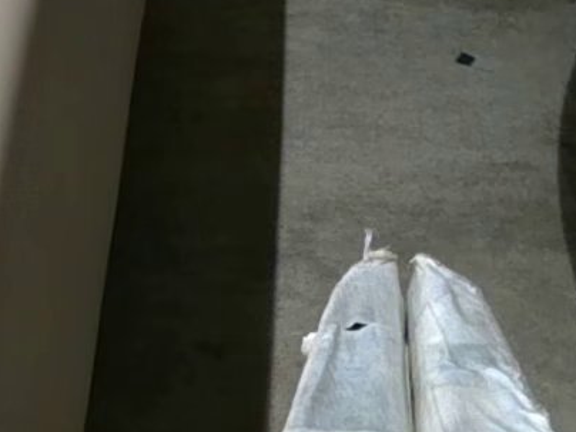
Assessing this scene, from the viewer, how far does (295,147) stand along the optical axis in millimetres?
922

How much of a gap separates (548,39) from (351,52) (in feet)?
0.710

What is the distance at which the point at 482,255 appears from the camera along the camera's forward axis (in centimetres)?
85.1

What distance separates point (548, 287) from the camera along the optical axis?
834 millimetres

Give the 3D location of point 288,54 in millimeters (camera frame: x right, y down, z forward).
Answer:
(1, -164, 997)

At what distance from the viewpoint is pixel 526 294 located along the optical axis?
2.717ft

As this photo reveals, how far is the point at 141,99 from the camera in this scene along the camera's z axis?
95.0 cm

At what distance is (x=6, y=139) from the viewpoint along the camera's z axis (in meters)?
0.381

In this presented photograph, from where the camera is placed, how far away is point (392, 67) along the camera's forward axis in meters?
0.992

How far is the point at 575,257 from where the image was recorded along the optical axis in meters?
0.857

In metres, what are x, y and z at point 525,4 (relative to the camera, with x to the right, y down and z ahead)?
(0.263, -0.230, 1.057)

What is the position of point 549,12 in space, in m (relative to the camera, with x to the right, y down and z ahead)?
(0.289, -0.221, 1.049)

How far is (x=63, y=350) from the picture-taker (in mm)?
493
